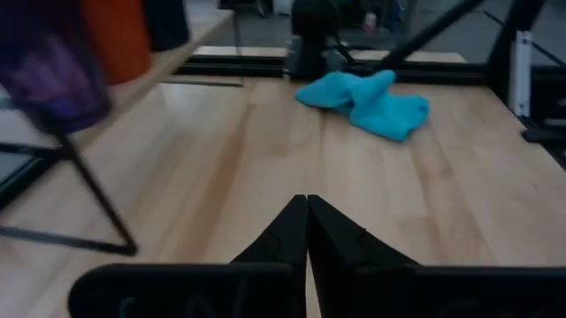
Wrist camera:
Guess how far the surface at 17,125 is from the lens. 229 mm.
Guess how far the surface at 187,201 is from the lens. 358 mm.
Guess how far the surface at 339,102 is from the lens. 482 mm.
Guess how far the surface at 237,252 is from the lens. 303 mm.
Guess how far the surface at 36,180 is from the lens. 392 mm.
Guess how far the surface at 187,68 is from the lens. 647 mm.
